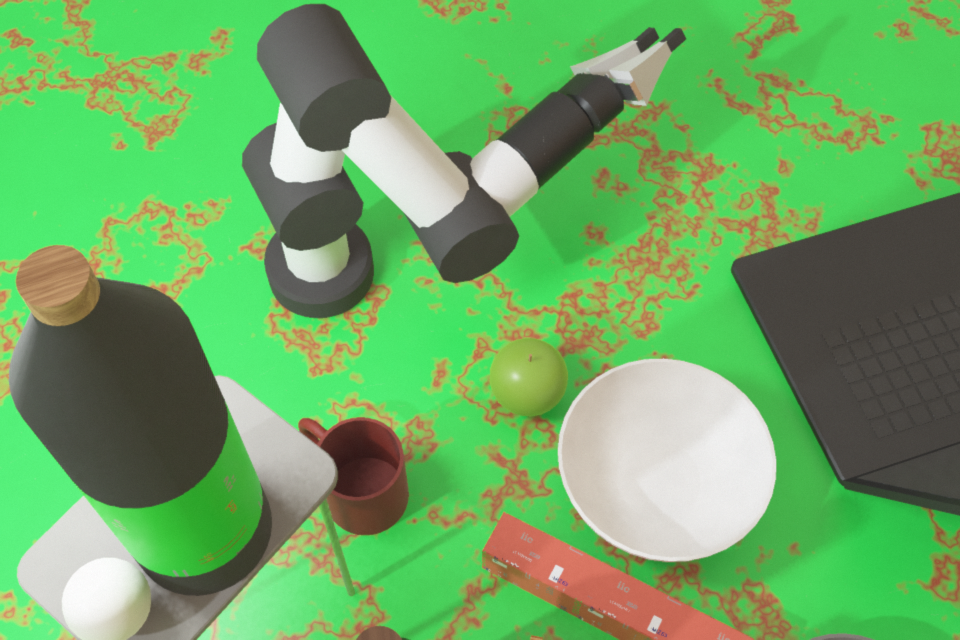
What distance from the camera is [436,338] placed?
1.128 meters

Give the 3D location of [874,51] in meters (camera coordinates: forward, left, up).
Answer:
(1.298, -0.424, 0.288)

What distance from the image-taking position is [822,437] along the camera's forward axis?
106.7 centimetres

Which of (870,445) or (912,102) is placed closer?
(870,445)

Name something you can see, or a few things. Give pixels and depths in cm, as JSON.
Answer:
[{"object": "ball", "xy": [106, 600], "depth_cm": 69.7}, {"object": "mug", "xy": [363, 473], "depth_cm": 105.8}]

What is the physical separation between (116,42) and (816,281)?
77.4 cm

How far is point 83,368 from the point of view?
0.521 metres

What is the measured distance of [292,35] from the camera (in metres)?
0.909

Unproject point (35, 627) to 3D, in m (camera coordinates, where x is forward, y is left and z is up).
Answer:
(0.996, 0.366, -0.253)

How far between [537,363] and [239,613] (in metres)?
0.326

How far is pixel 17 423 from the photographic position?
1085 millimetres

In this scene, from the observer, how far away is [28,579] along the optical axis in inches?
29.66

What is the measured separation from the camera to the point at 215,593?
74.9 centimetres

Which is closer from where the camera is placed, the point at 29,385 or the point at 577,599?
the point at 29,385

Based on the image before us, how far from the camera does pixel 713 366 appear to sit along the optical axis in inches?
43.86

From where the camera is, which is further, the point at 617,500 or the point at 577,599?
the point at 617,500

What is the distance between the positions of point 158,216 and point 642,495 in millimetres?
544

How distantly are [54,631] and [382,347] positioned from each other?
1.215 feet
